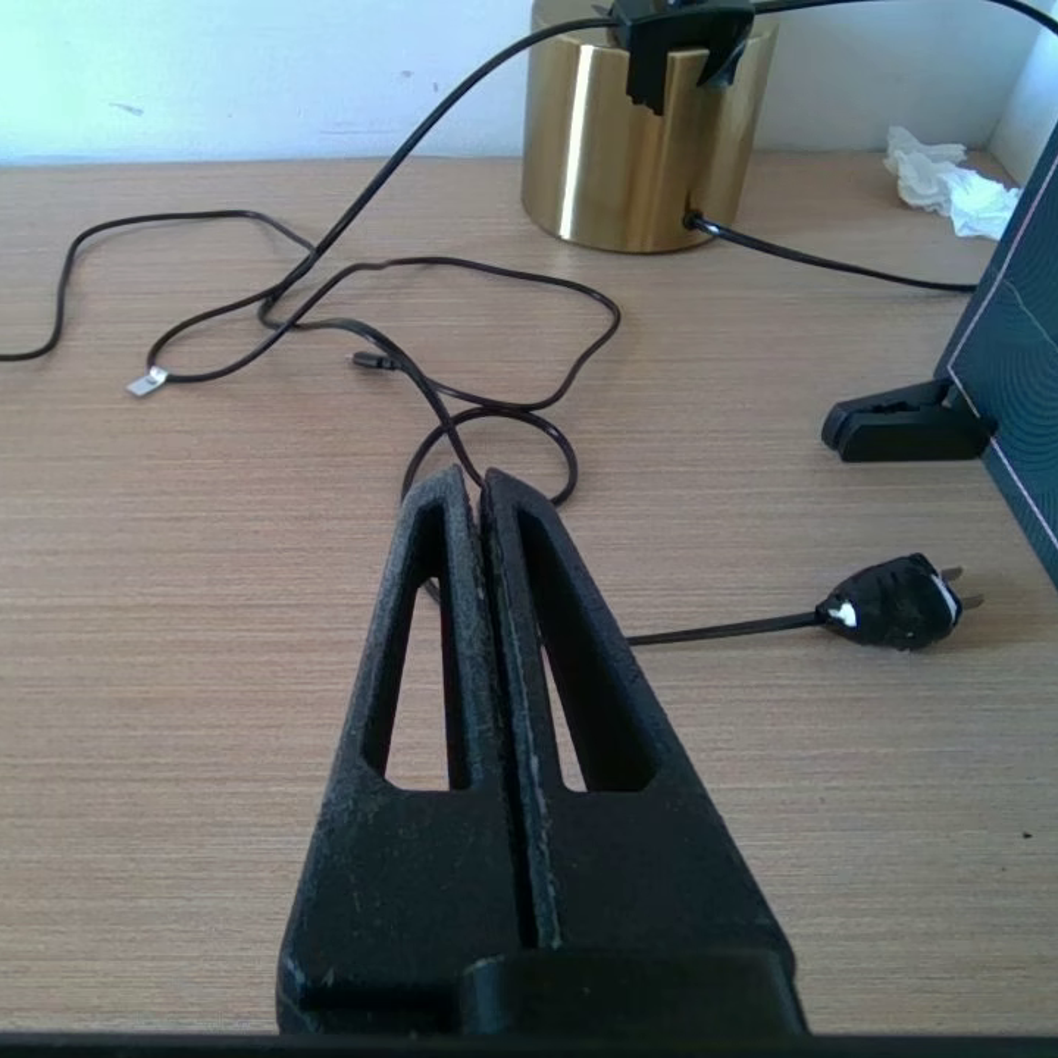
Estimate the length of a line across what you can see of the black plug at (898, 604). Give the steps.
Real size ≈ 3.0 cm
Edges: (885, 564), (913, 649)
Size in the image = √((913 - 885)² + (649 - 564)²) = 89 px
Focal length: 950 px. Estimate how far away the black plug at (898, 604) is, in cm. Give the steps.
Distance from the camera = focal length × real size / size in the image = 950 × 3.0 / 89 = 32.0 cm
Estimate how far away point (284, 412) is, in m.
0.42
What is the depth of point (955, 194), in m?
0.50
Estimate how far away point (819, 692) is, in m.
0.32
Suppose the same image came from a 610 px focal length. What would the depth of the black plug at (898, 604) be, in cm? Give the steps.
Distance from the camera = focal length × real size / size in the image = 610 × 3.0 / 89 = 20.6 cm
